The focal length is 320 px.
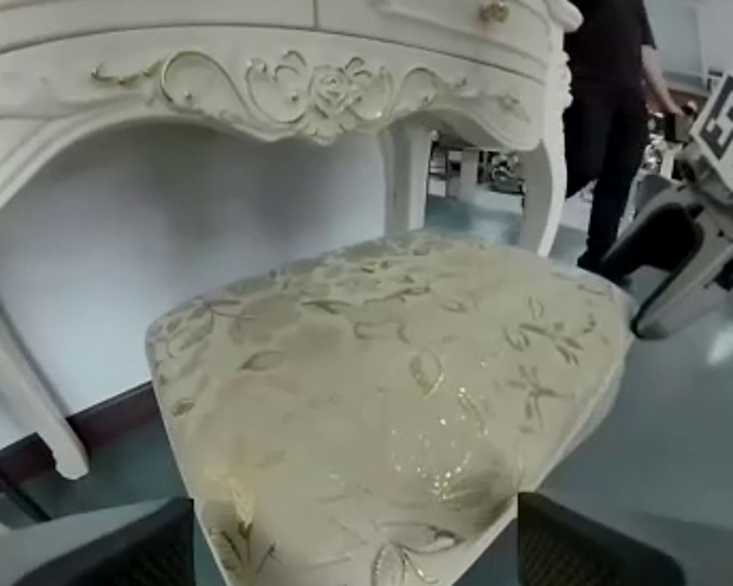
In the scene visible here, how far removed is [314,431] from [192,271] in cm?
60.1

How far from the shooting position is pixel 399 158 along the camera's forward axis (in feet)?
2.508

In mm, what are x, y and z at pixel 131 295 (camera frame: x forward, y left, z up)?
(538, 449, 9)

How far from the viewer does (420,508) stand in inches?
3.57

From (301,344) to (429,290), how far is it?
0.095 meters

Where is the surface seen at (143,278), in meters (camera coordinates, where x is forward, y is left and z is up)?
(0.547, 0.423, 0.040)

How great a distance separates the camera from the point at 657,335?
0.601 feet

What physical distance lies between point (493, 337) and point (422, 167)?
0.684 meters

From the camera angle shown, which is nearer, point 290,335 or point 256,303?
point 290,335

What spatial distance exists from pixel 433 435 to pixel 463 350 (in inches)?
2.20

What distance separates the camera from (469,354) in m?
0.155

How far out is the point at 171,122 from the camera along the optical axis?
0.614ft

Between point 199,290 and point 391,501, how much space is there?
0.652 m

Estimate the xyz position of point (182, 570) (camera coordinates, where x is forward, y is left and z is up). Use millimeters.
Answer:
(75, 63, -91)

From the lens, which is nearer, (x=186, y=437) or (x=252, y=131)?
(x=186, y=437)

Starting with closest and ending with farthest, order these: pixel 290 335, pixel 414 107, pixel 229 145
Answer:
1. pixel 290 335
2. pixel 414 107
3. pixel 229 145

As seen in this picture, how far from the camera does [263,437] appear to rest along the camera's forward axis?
0.113 metres

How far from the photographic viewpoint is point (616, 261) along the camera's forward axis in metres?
0.264

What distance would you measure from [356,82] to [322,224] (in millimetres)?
526

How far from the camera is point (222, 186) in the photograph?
1.940ft

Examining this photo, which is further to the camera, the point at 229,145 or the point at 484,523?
the point at 229,145

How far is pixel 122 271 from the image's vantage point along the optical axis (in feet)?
1.693

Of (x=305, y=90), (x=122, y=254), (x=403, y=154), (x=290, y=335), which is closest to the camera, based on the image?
(x=290, y=335)
